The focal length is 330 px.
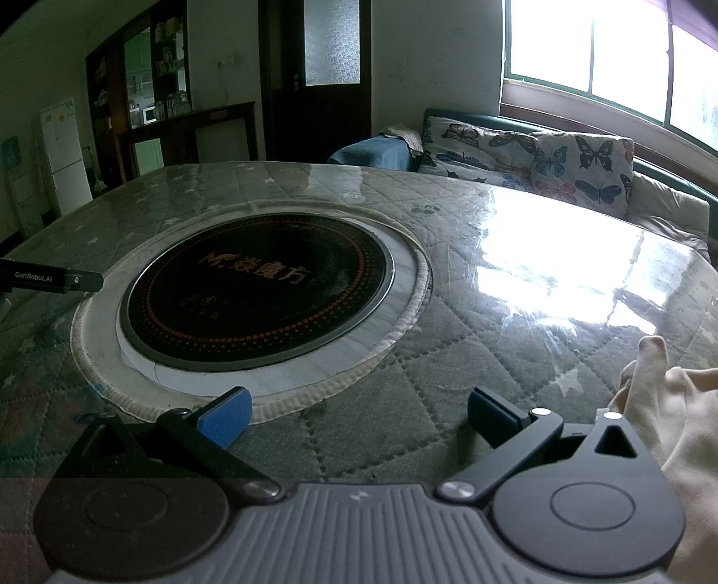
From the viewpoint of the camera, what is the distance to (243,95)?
2044 mm

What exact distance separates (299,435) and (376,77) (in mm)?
2131

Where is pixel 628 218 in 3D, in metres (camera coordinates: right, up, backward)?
(1.381, 0.470, -1.254)

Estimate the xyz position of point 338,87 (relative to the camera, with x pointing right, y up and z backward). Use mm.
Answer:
(-165, 1553, -1949)

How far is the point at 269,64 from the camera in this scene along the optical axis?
1.860 metres

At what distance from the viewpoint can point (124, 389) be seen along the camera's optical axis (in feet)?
0.518

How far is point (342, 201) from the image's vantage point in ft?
1.265

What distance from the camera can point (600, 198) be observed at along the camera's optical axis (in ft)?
4.239

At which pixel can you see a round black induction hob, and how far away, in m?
(256, 292), 0.240 m

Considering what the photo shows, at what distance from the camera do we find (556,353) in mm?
180

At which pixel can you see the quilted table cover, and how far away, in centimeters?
[449, 360], 18.0 centimeters

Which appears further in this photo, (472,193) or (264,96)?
(264,96)

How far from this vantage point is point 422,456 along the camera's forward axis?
0.133m

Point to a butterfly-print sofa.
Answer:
(539, 157)

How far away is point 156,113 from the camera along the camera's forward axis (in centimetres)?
190.4

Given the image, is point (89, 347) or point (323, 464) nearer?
point (323, 464)

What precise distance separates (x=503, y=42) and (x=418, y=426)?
2064mm

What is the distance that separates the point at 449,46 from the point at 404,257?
6.239 ft

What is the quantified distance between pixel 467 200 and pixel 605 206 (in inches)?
57.73

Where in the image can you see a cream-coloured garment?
(673, 418)

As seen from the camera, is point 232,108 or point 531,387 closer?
point 531,387
